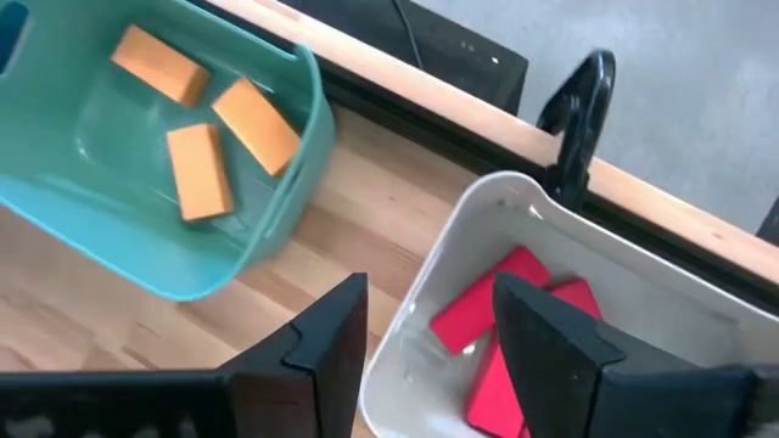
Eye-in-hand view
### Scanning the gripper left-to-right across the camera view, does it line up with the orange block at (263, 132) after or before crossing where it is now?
before

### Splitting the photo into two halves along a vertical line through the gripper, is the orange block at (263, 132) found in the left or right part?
left

